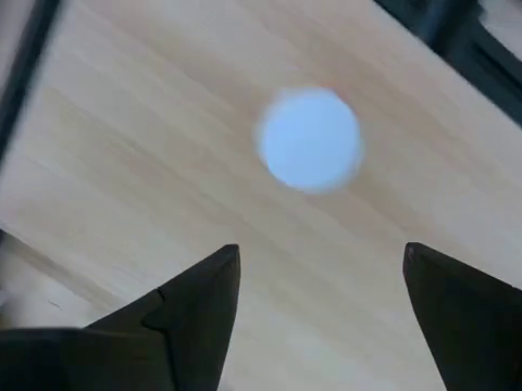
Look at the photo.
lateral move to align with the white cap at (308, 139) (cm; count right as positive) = -0.5
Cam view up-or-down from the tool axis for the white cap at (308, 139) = up
